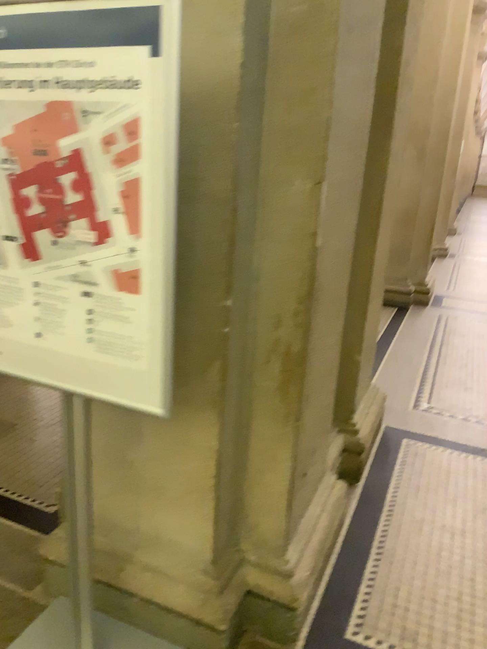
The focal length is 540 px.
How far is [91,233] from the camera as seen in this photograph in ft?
3.85

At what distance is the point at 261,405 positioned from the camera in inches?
66.6

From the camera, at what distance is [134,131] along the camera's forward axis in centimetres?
107

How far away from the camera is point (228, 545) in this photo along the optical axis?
1.75m

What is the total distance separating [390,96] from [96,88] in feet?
5.05

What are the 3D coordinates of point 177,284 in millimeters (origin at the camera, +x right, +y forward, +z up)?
(-183, 1517, 94)

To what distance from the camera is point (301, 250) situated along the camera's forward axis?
1521mm

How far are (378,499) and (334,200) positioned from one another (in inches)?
62.4

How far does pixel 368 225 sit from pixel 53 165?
65.0 inches

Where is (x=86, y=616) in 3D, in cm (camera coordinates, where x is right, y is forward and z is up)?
(-45, 157, -87)

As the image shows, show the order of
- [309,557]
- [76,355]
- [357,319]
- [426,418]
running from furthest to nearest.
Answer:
[426,418], [357,319], [309,557], [76,355]

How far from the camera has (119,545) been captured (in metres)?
1.80

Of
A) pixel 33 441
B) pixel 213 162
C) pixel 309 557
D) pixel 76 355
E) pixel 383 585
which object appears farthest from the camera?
pixel 33 441

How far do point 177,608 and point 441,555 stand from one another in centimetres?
115

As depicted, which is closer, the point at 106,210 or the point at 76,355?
the point at 106,210

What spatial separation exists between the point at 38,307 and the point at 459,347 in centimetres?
427

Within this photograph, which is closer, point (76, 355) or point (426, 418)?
point (76, 355)

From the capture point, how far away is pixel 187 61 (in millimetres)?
1320

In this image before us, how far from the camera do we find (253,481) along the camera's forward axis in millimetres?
1772

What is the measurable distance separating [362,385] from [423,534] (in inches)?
32.5

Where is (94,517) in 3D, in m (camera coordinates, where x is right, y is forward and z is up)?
(-0.50, 1.82, -0.68)

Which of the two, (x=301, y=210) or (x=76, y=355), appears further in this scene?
(x=301, y=210)

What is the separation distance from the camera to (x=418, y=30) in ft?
8.43
